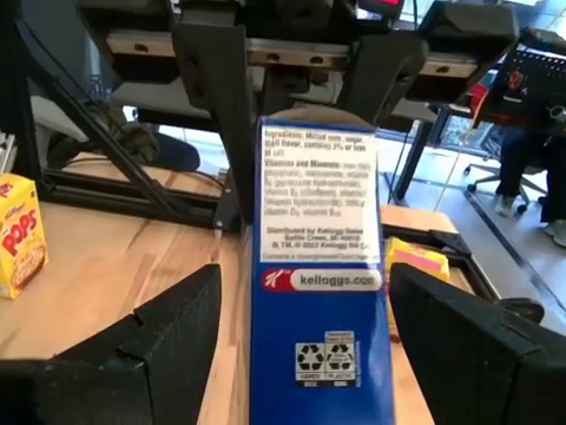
What's the depth to the point at (298, 249)?
A: 6.5 cm
B: 34.0 cm
C: 11.2 cm
D: 19.6 cm
Answer:
C
Roughly how far is the point at (178, 27) from the point at (133, 216) in the actual scene?
A: 21.4 cm
B: 51.6 cm
C: 33.2 cm
Answer:
B
How distant is the point at (459, 308) from the point at (552, 129)?
A: 142.1 cm
B: 80.9 cm
C: 249.6 cm
Answer:
C
Can you tell if the point at (552, 129) is more than 100 cm away from the camera?
A: No
B: Yes
Answer:
B
What's the camera's distance to the point at (539, 51)?
A: 85.7 cm
B: 186.7 cm
C: 58.1 cm
D: 126.5 cm
Answer:
B
how far between the point at (298, 249) and the point at (502, 116)
A: 126.2 cm
B: 68.1 cm
C: 234.1 cm
D: 36.7 cm
Answer:
C
Estimate the depth separation of the point at (178, 27) relative to the point at (459, 308).
A: 7.1 cm
B: 3.5 cm
Answer:
A
